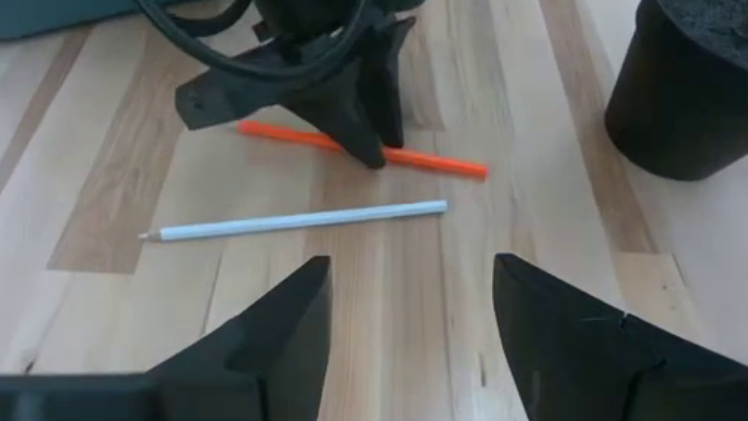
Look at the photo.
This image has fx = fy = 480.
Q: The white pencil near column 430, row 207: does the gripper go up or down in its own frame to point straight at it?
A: down
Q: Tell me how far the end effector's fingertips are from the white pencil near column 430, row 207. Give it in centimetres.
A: 17.9 cm
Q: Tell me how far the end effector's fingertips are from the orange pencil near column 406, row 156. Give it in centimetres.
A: 20.1 cm
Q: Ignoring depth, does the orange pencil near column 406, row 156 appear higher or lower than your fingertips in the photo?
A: higher
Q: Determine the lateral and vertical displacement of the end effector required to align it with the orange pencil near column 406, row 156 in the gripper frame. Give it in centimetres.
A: right by 1.4 cm and down by 3.3 cm
